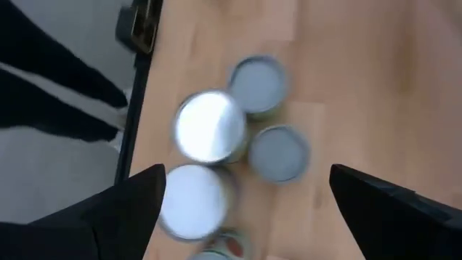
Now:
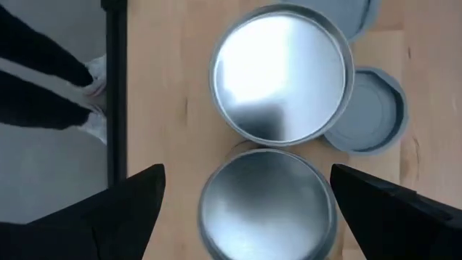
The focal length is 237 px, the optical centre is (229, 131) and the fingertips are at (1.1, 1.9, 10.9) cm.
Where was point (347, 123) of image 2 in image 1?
[271, 159]
